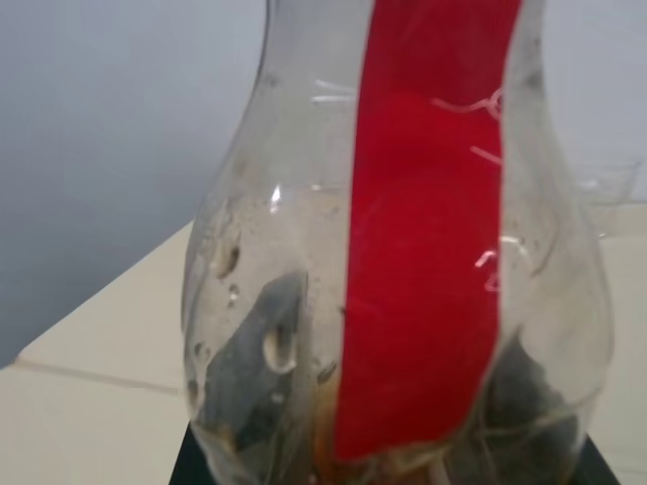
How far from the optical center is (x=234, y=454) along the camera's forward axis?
0.069 meters

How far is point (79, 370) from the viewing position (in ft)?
0.806

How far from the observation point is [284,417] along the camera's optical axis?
3.06 inches

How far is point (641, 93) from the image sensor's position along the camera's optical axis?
17.18 inches

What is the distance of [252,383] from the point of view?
0.124 m

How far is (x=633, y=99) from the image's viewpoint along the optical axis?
1.442 feet

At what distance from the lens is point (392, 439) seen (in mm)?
56

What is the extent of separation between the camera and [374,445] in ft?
0.176

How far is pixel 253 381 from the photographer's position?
0.125m

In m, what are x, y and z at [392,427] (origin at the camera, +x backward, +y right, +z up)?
(-0.060, 0.010, -0.028)
